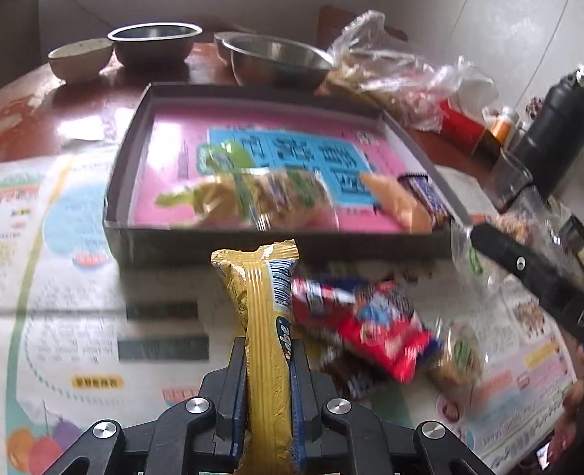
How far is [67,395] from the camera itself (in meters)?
0.114

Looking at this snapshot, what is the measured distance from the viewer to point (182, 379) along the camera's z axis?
0.142 m

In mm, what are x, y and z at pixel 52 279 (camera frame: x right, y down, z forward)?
(-156, 23, 154)

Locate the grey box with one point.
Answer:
(120, 226)

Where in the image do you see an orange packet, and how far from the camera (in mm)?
(396, 202), 257 mm

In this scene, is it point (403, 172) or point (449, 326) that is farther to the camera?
point (403, 172)

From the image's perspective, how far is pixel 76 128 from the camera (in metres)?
0.271

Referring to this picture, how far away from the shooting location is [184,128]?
0.935ft

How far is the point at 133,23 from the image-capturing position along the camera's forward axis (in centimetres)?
90.1

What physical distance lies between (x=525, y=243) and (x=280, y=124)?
0.901ft

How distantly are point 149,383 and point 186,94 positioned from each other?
0.301m

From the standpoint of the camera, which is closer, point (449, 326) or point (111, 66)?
point (449, 326)

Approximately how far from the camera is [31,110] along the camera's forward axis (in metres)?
0.287

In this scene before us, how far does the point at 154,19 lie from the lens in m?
0.926

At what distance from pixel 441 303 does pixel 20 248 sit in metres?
0.338

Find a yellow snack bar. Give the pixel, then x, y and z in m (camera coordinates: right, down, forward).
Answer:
(265, 305), at (-0.009, 0.024, 0.108)

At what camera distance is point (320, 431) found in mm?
69

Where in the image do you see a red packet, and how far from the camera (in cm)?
(371, 325), 14.3 cm

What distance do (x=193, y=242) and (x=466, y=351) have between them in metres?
0.195

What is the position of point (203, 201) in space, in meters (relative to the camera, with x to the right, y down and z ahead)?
(-0.056, -0.023, 0.186)

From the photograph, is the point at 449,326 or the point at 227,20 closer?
the point at 449,326
